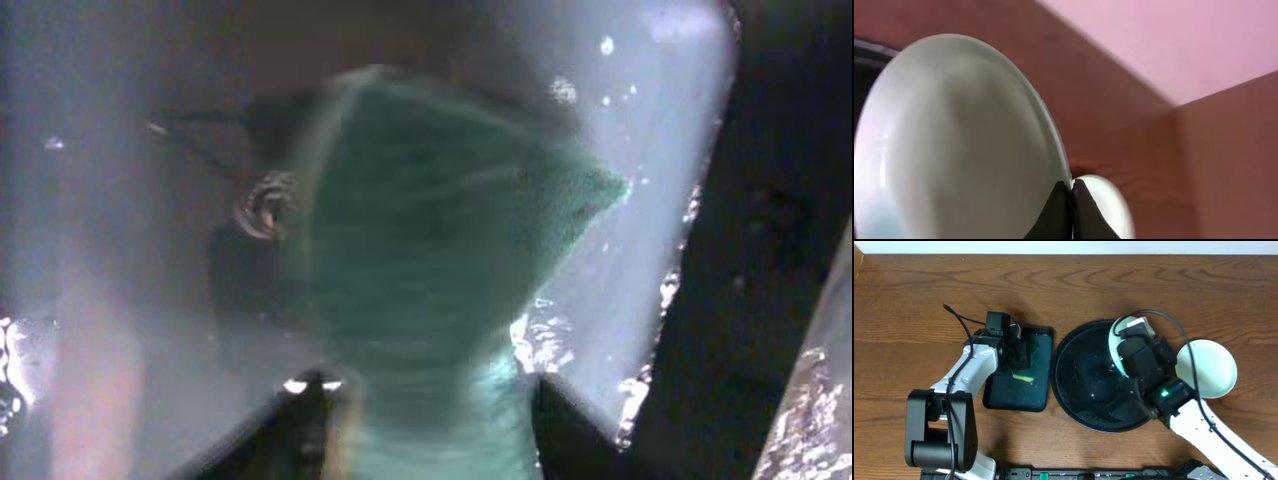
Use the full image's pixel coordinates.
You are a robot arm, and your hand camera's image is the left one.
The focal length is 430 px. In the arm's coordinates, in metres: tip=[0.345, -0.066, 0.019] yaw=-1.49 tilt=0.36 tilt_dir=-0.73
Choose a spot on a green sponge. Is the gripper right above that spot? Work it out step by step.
Green sponge: at (440, 254)
Where the gripper would land: (404, 349)
Error right in the image ≈ 0.010 m
Error up in the image ≈ 0.026 m
Image right, in the arm's axes = (cos(yaw), sin(yaw)) = (cos(-1.49), sin(-1.49)) = (0.081, -0.997)
Image up, in the arm's axes = (-sin(yaw), cos(yaw)) = (0.997, 0.081)
Move = error right * image right + error up * image up = 0.010 * (0.081, -0.997) + 0.026 * (0.997, 0.081) = (0.027, -0.008) m
Goal = tip + move = (0.345, -0.066) + (0.027, -0.008) = (0.372, -0.074) m
Length of the move = sqrt(0.027^2 + (-0.008)^2) = 0.028 m
Lined up (within 0.02 m)? 0.028 >= 0.02, so no
